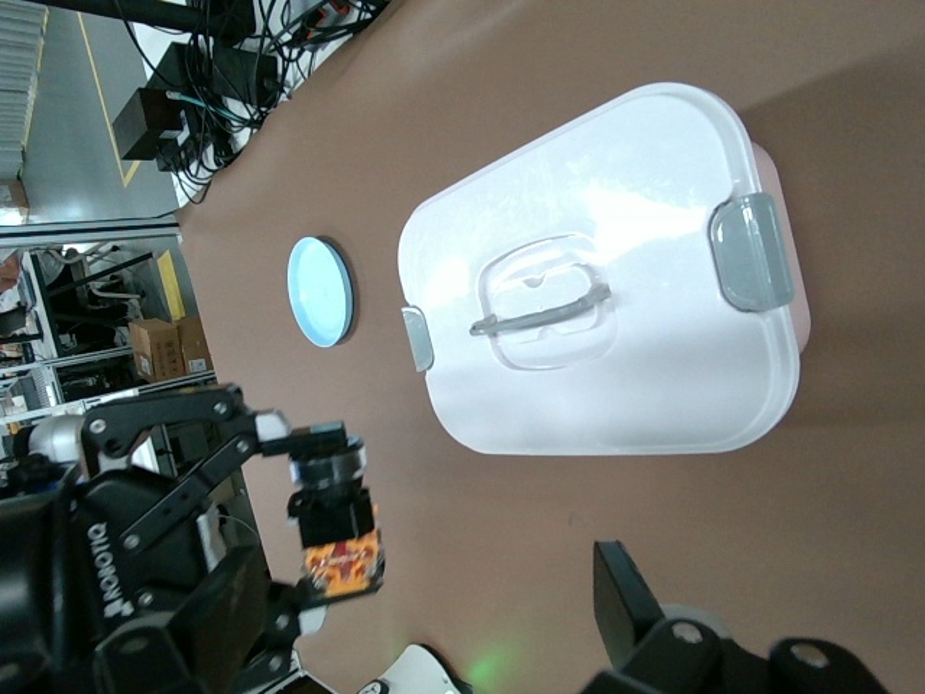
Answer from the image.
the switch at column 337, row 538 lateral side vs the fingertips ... left
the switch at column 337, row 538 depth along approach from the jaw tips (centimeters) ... 9.8
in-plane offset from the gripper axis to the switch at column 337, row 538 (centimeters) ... left 4.9, down 4.2
